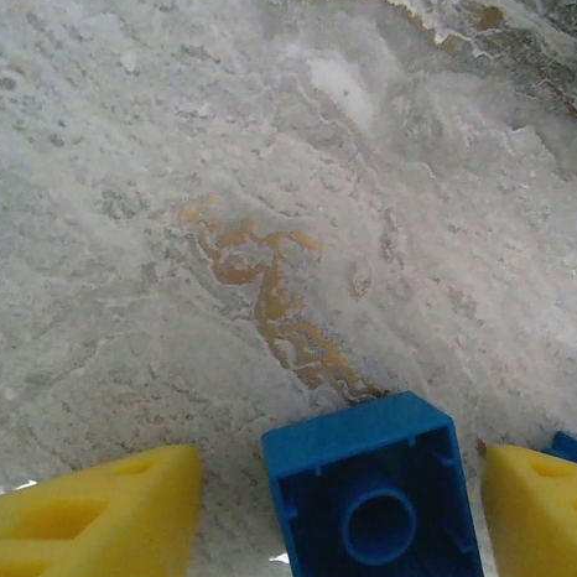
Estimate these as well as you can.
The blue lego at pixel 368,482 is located 0.011 metres from the end effector's fingertips.
